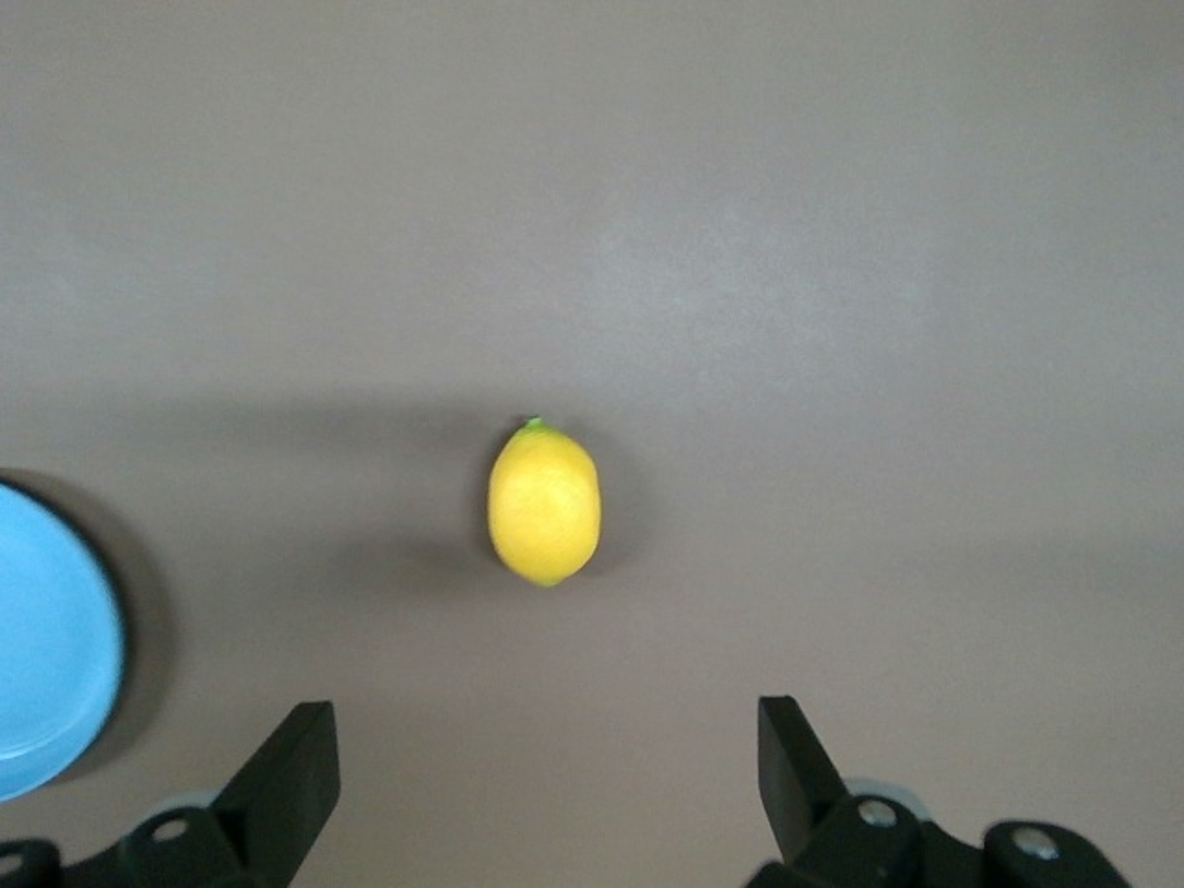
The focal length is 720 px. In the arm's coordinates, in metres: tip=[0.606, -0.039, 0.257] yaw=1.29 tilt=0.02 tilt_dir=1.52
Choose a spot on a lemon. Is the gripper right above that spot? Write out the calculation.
Lemon: pixel (544, 491)
Where the gripper would land: (565, 517)
Gap right in the image: about -0.010 m
Gap up in the image: about 0.015 m
Image right, in the arm's axes = (cos(yaw), sin(yaw)) = (cos(1.29), sin(1.29)) = (0.277, 0.961)
Image up, in the arm's axes = (-sin(yaw), cos(yaw)) = (-0.961, 0.277)
Move = gap right * image right + gap up * image up = -0.010 * (0.277, 0.961) + 0.015 * (-0.961, 0.277) = (-0.017, -0.005) m
Goal = tip + move = (0.606, -0.039) + (-0.017, -0.005) = (0.589, -0.044) m
Distance to move = sqrt((-0.017)^2 + (-0.005)^2) = 0.018 m
Lined up (within 0.02 m)? 0.018 < 0.02, so yes
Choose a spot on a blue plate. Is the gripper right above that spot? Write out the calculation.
Blue plate: pixel (60, 609)
Where the gripper would land: (565, 517)
Gap right in the image: about -0.297 m
Gap up in the image: about -0.059 m
Image right, in the arm's axes = (cos(yaw), sin(yaw)) = (cos(1.29), sin(1.29)) = (0.277, 0.961)
Image up, in the arm's axes = (-sin(yaw), cos(yaw)) = (-0.961, 0.277)
Move = gap right * image right + gap up * image up = -0.297 * (0.277, 0.961) + (-0.059) * (-0.961, 0.277) = (-0.026, -0.302) m
Goal = tip + move = (0.606, -0.039) + (-0.026, -0.302) = (0.580, -0.341) m
Distance to move = sqrt((-0.026)^2 + (-0.302)^2) = 0.303 m
Lined up (within 0.02 m)? 0.303 >= 0.02, so no
